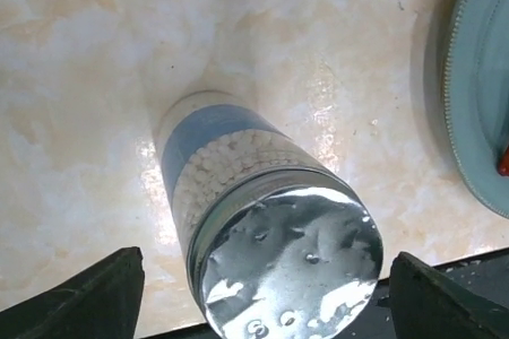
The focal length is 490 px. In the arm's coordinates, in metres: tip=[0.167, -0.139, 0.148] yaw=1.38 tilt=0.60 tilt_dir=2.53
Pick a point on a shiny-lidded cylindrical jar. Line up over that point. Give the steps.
Shiny-lidded cylindrical jar: at (278, 234)
Going straight down, the gripper lands at: (261, 264)
Gap right in the image ≈ 0.001 m
Gap up in the image ≈ 0.015 m
Image right, in the arm's axes = (cos(yaw), sin(yaw)) = (cos(1.38), sin(1.38)) = (0.190, 0.982)
Image up, in the arm's axes = (-sin(yaw), cos(yaw)) = (-0.982, 0.190)
Move = gap right * image right + gap up * image up = 0.001 * (0.190, 0.982) + 0.015 * (-0.982, 0.190) = (-0.015, 0.004) m
New position = tip + move = (0.167, -0.139) + (-0.015, 0.004) = (0.152, -0.135) m
Distance to move = sqrt((-0.015)^2 + 0.004^2) = 0.016 m
Lined up before the move (within 0.02 m)? 0.016 < 0.02, so yes
